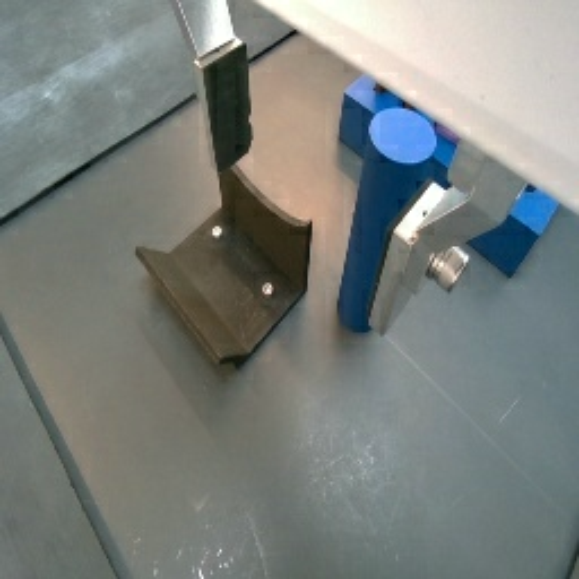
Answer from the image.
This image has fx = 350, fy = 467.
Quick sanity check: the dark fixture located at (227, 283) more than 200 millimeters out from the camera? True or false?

True

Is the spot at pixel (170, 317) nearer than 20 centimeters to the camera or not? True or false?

False

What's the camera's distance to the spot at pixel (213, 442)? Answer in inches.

11.0 inches

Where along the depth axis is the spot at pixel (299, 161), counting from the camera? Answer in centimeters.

42.4 centimeters

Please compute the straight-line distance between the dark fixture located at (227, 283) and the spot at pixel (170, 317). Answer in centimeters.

5.7 centimeters

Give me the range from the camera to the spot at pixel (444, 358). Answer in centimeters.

31.3 centimeters

